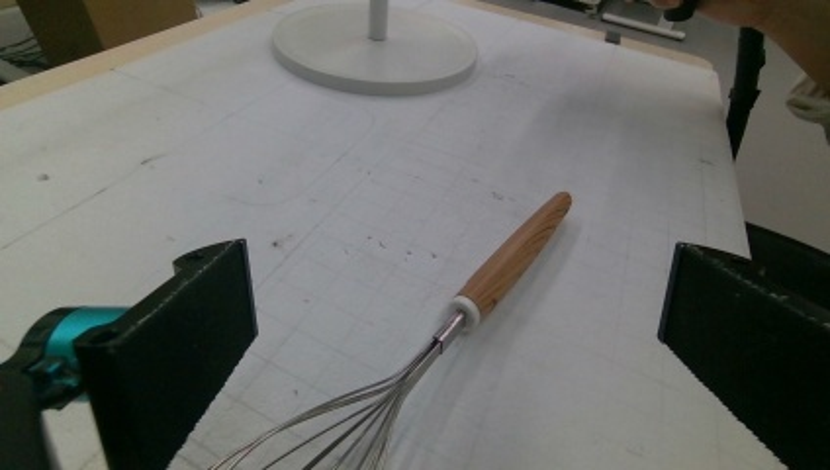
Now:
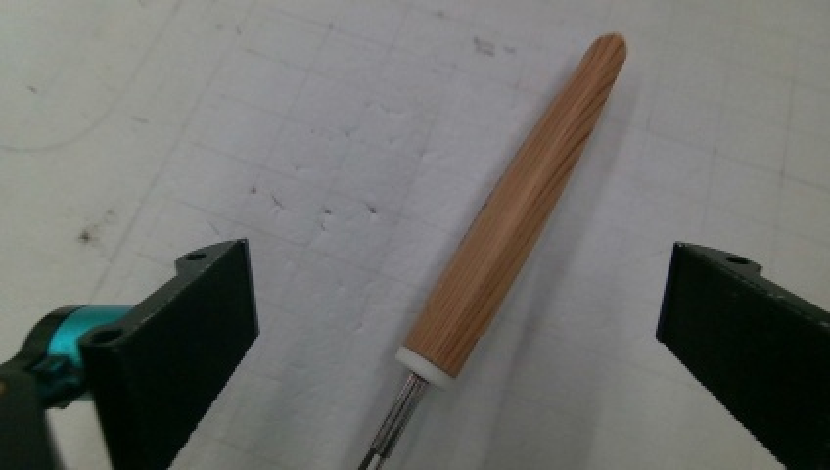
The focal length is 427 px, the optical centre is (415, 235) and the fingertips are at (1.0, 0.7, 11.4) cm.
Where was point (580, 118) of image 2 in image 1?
[547, 220]
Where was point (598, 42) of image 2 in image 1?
[556, 194]
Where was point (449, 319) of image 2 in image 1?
[480, 286]
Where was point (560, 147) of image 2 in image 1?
[538, 225]
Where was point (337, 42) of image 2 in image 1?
[420, 184]
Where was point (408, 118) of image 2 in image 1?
[456, 219]
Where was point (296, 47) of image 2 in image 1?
[398, 183]
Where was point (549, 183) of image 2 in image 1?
[533, 237]
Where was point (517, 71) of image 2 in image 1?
[515, 208]
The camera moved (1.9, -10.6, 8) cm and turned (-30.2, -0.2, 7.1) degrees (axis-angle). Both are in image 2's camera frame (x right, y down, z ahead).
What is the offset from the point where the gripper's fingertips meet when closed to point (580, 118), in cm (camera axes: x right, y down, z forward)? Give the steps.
Same point in image 1: (547, 220)
Lens distortion: small
With the camera's turn undone = (547, 220) rotated by (30.2, 0.2, -7.1) degrees = (555, -55)
Disparity in y = -55 − 118 = -173 px
Pixels from centre = -55 − 235 = -290 px
Depth = (focal length × move down − pixels from centre × move ahead) / disparity = (427 × (-10.6) − (-290) × 8) / (-173) = (-4526.2 − (-2320)) / (-173) = -2206.2 / (-173) = 12.8 cm
Right of the camera = (x − centre x) × depth / focal length = (580 − 415) × 12.8 / 427 = 4.9 cm
Down from the camera = (y − centre y) × depth / focal length = (118 − 235) × 12.8 / 427 = -3.5 cm
Offset = (right, down, depth) − fingertips = (4.9, -3.5, 12.8) − (1.0, 0.7, 11.4) = (3.9, -4.2, 1.4) cm
If I closed now, would that point be between the fingertips? no
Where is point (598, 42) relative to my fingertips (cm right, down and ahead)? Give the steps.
Same point in image 1: (556, 194)
Lens distortion: small
With the camera's turn undone = (556, 194) rotated by (30.2, 0.2, -7.1) degrees = (568, -96)
Disparity in y = -96 − 42 = -138 px
Pixels from centre = -96 − 235 = -331 px
Depth = (focal length × move down − pixels from centre × move ahead) / disparity = (427 × (-10.6) − (-331) × 8) / (-138) = (-4526.2 − (-2648)) / (-138) = -1878.2 / (-138) = 13.6 cm
Right of the camera = (x − centre x) × depth / focal length = (598 − 415) × 13.6 / 427 = 5.8 cm
Down from the camera = (y − centre y) × depth / focal length = (42 − 235) × 13.6 / 427 = -6.1 cm
Offset = (right, down, depth) − fingertips = (5.8, -6.1, 13.6) − (1.0, 0.7, 11.4) = (4.8, -6.8, 2.2) cm
If I closed now, would that point be between the fingertips? no
